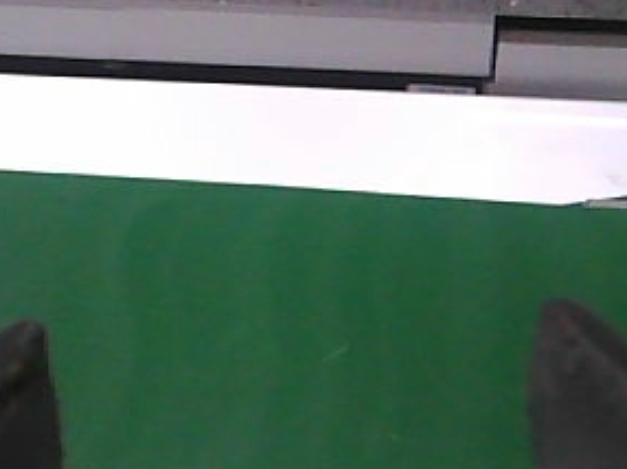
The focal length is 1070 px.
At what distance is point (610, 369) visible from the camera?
9.9 centimetres

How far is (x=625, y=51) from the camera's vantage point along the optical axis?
595mm

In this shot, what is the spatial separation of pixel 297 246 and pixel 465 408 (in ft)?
0.318

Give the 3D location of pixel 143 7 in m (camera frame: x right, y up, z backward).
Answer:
(-0.099, 0.132, -0.612)

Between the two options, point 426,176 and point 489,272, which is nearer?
point 489,272

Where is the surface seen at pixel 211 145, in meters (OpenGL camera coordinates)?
(-0.056, 0.049, -0.587)

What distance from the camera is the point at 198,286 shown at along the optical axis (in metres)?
0.408

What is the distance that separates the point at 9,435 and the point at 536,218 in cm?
34.8

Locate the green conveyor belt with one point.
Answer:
[246, 323]

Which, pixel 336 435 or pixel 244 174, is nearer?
pixel 336 435

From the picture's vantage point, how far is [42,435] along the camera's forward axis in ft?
0.363

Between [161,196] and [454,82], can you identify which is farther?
[454,82]

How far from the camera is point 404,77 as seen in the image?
62.6 cm

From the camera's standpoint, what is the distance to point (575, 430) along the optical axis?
0.342 ft

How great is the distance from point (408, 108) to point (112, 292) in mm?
256

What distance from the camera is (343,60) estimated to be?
2.039 feet

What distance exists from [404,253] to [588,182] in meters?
0.174

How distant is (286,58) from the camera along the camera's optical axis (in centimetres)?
62.5
